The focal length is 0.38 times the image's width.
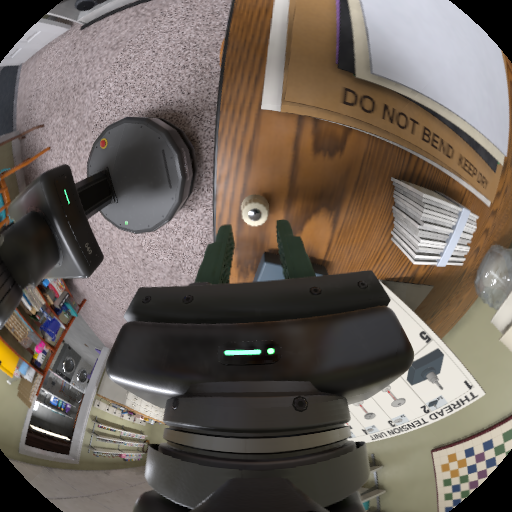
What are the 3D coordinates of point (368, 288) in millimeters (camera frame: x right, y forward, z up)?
(45, 68, -13)

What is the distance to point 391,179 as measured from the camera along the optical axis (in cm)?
18.2

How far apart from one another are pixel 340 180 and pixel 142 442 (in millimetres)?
5399

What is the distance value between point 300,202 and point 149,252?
1.247 meters

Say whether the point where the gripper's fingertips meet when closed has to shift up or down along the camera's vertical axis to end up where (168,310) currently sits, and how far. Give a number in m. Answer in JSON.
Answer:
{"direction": "down", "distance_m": 0.042}

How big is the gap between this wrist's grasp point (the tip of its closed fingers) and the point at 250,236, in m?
0.069

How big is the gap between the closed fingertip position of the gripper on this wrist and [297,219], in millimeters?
78

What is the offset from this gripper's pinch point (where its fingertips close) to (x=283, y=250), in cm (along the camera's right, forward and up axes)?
(1.8, -4.3, -1.7)

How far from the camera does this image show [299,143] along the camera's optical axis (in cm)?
16.9

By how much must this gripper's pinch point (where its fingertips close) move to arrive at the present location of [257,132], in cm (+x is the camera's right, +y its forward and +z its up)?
(0.2, 0.0, 10.1)

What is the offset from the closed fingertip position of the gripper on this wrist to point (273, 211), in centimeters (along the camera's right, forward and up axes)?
(2.1, 5.0, 3.0)

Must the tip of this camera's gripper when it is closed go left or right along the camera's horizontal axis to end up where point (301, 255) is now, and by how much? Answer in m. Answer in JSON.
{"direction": "right", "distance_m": 0.028}

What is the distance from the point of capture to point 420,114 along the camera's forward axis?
119 mm

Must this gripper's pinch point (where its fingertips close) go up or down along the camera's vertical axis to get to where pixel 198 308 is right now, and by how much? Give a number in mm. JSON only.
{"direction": "down", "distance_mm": 40}

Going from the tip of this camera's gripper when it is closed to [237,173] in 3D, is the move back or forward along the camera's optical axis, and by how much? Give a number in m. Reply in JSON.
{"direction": "forward", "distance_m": 0.025}

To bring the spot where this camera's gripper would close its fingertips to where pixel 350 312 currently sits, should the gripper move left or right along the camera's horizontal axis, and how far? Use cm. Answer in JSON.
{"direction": "right", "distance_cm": 3.4}

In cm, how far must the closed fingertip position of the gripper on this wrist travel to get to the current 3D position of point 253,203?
3.9

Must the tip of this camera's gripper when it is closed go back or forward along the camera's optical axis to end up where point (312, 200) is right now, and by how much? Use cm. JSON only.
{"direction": "forward", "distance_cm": 4.2}

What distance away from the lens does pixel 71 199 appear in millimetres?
260

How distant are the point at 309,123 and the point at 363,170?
0.266ft
